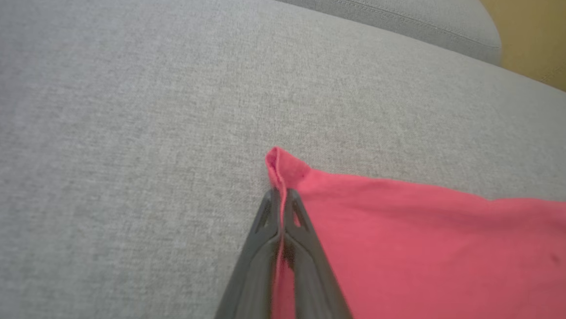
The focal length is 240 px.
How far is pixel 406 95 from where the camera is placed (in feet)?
0.56

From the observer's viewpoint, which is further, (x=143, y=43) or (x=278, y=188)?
(x=143, y=43)

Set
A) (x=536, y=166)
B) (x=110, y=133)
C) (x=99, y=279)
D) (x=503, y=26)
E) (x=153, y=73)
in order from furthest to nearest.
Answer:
(x=503, y=26) > (x=536, y=166) > (x=153, y=73) > (x=110, y=133) > (x=99, y=279)

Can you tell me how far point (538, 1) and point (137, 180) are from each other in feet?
2.34

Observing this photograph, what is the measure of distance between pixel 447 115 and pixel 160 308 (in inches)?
7.93

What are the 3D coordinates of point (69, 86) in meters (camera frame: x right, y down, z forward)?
(-0.104, -0.036, 0.115)

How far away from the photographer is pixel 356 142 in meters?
0.14

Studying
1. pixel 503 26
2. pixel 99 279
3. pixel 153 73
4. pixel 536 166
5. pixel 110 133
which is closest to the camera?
pixel 99 279

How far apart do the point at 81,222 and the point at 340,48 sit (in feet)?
0.64

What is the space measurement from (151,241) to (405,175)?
124 mm

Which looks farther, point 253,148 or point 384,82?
point 384,82

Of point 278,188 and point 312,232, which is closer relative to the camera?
point 312,232

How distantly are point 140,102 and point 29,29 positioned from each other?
89 mm

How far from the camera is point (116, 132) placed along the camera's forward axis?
0.11m

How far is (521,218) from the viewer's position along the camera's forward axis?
12.6cm

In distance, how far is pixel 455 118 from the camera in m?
0.17

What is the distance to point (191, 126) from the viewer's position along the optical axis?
0.12m

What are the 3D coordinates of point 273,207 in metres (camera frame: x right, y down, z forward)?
(-0.004, 0.018, 0.089)

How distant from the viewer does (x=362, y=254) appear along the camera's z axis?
3.92 inches

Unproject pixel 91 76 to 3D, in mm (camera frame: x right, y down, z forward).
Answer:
(-97, -43, 121)

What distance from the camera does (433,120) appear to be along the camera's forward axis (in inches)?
6.38

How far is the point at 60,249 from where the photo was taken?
78 millimetres

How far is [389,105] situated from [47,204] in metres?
0.18
